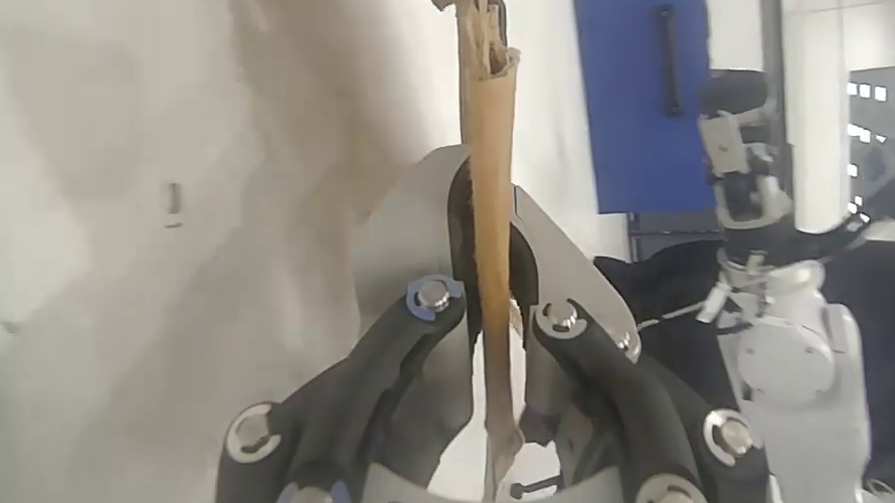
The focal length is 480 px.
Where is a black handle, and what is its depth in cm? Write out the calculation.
Position in the image: (662, 12)
Opposite edges: (664, 5), (674, 116)
Apparent size = √((674 − 664)² + (116 − 5)²) = 111 px
Physical size ≈ 13.6 cm
Distance from the camera = focal length × physical size / apparent size = 480 × 13.6 / 111 = 58.8 cm
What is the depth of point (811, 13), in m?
6.008
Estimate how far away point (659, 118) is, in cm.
61.1
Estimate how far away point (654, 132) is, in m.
0.615
